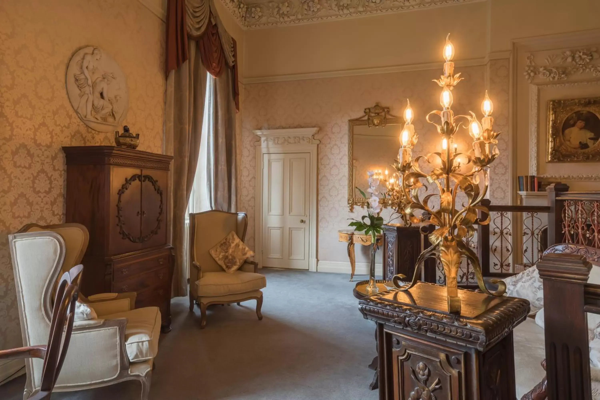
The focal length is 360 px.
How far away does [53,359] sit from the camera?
1.44 m

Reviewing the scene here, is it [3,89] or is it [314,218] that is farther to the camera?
[314,218]

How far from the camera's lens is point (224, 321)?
149 inches

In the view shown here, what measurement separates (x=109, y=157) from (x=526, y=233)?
4894 millimetres

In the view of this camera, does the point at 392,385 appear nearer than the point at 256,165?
Yes

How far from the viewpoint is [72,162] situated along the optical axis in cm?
306

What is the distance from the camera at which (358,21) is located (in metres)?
6.29

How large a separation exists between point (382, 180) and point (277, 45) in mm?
3733

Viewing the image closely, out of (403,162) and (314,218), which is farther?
(314,218)

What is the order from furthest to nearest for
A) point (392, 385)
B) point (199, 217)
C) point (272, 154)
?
point (272, 154) → point (199, 217) → point (392, 385)

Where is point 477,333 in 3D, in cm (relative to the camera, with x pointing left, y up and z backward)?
(-39, -29, -79)

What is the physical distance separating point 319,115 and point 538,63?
3.46 m

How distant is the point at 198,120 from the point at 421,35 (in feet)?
13.0

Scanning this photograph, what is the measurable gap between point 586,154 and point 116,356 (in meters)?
6.32

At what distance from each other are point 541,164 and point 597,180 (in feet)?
2.37

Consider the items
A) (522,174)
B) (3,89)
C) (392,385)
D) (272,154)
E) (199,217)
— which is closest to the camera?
(392,385)

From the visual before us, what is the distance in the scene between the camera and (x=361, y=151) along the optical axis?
6.22 m

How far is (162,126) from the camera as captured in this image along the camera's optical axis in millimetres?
4395

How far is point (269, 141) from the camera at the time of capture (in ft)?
21.7

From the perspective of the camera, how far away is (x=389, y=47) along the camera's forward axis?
6152 mm

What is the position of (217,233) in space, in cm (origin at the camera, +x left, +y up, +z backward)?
(99, -40, -430)

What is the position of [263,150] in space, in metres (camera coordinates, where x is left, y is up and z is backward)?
(0.68, 0.91, -6.66)

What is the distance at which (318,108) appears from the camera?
6465 mm
